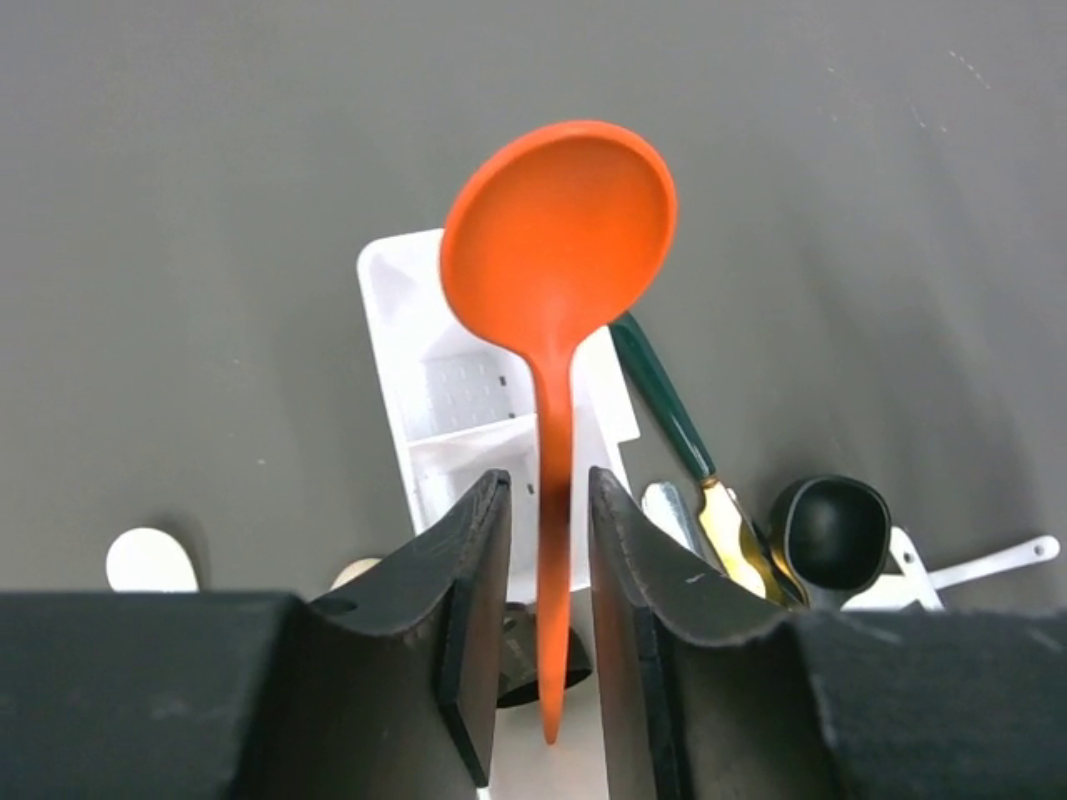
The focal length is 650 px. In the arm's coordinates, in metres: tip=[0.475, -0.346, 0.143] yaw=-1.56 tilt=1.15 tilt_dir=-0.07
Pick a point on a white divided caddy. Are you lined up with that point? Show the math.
White divided caddy: at (457, 392)
Spot straight below the gripper: (546, 484)
Gap right in the picture ≈ -0.018 m
Gap up in the picture ≈ 0.053 m
Picture right, in the arm's axes = (cos(yaw), sin(yaw)) = (cos(-1.56), sin(-1.56)) = (0.011, -1.000)
Picture up, in the arm's axes = (-sin(yaw), cos(yaw)) = (1.000, 0.011)
Move = gap right × picture right + gap up × picture up = -0.018 × (0.011, -1.000) + 0.053 × (1.000, 0.011) = (0.053, 0.019) m
Target = tip + move = (0.475, -0.346) + (0.053, 0.019) = (0.528, -0.327) m
Distance to move = √(0.053² + 0.019²) = 0.056 m
Lined up (within 0.02 m)? 0.056 ≥ 0.02, so no
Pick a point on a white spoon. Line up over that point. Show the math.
White spoon: at (145, 557)
Spot straight below the gripper: (546, 484)
Gap right in the picture ≈ -0.126 m
Gap up in the picture ≈ -0.015 m
Picture right, in the arm's axes = (cos(yaw), sin(yaw)) = (cos(-1.56), sin(-1.56)) = (0.011, -1.000)
Picture up, in the arm's axes = (-sin(yaw), cos(yaw)) = (1.000, 0.011)
Move = gap right × picture right + gap up × picture up = -0.126 × (0.011, -1.000) + (-0.015) × (1.000, 0.011) = (-0.016, 0.126) m
Target = tip + move = (0.475, -0.346) + (-0.016, 0.126) = (0.459, -0.220) m
Distance to move = √((-0.016)² + 0.126²) = 0.127 m
Lined up before moving (within 0.02 m)? 0.127 ≥ 0.02, so no
